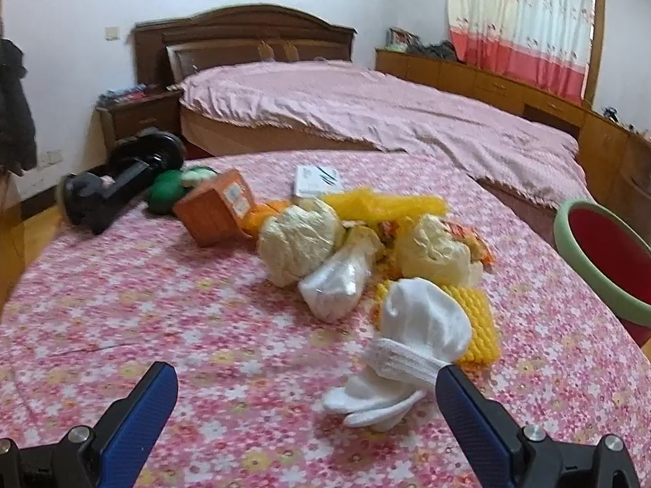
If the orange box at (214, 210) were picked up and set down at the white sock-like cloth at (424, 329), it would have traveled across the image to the right.
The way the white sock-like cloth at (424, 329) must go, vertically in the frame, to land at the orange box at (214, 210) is up.
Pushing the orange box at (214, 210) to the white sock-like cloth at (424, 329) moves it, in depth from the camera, closer
